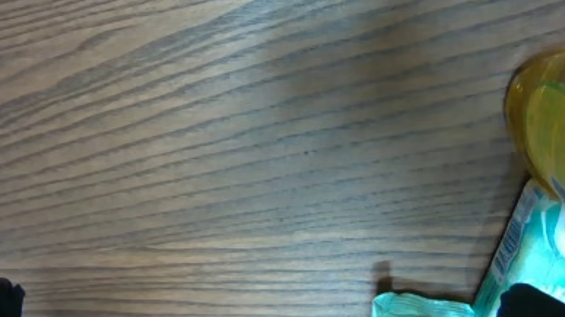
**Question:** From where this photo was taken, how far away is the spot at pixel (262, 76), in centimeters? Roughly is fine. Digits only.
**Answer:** 22

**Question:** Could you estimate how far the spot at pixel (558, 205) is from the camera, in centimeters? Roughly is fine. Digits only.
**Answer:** 19

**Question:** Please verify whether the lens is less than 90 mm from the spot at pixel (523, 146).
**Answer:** nope

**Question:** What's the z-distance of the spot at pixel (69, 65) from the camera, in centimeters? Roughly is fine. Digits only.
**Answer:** 24

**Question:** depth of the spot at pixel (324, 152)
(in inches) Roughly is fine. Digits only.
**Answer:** 9

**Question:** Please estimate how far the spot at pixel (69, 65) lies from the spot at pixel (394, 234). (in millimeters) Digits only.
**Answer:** 185

